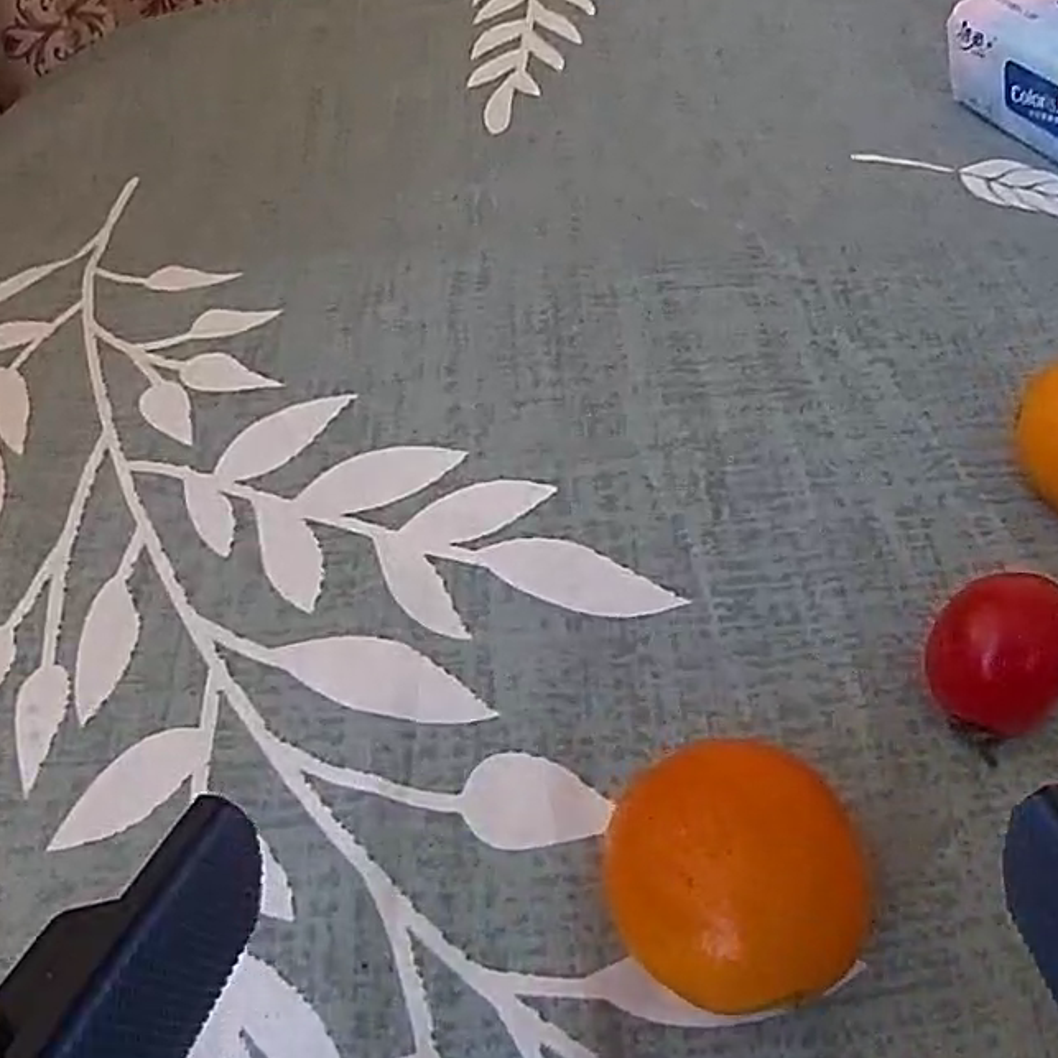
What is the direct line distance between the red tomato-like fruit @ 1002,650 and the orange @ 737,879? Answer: 6.3 centimetres
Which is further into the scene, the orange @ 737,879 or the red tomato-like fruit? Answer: the red tomato-like fruit
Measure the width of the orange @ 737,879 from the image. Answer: 3.5 centimetres
